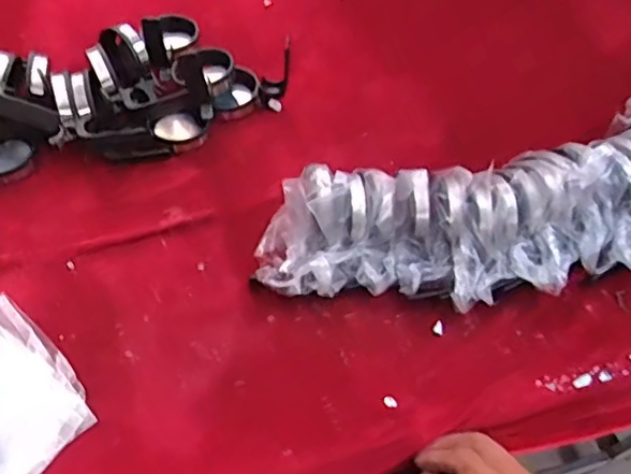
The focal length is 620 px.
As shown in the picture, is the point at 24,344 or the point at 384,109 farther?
the point at 384,109

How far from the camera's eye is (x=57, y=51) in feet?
2.523

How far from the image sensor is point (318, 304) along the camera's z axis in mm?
582

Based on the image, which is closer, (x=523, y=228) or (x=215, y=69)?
(x=523, y=228)

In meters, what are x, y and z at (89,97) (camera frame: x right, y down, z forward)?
(-0.233, -0.141, 0.639)

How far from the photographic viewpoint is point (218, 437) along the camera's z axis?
19.80 inches

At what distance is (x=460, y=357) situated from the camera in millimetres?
561

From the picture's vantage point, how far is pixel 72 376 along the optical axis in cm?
52.0

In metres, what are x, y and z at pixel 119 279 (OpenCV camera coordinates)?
(-0.188, 0.042, 0.580)

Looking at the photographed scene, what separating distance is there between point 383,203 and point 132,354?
0.872ft

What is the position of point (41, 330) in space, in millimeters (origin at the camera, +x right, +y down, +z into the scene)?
(-250, 86, 545)

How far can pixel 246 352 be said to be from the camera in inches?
21.69

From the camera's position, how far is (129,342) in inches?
21.43

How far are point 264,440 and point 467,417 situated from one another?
0.176 m

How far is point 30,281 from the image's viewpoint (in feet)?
1.889

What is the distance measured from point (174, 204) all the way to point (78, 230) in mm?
98

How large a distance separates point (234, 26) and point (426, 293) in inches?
17.18

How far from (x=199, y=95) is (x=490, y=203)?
0.309 meters

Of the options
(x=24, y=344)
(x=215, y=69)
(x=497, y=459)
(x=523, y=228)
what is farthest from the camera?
(x=215, y=69)

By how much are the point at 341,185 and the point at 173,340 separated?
8.20 inches

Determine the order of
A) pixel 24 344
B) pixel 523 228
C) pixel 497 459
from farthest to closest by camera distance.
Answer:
pixel 523 228, pixel 24 344, pixel 497 459

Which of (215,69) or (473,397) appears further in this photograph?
(215,69)

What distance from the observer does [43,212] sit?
2.048 ft
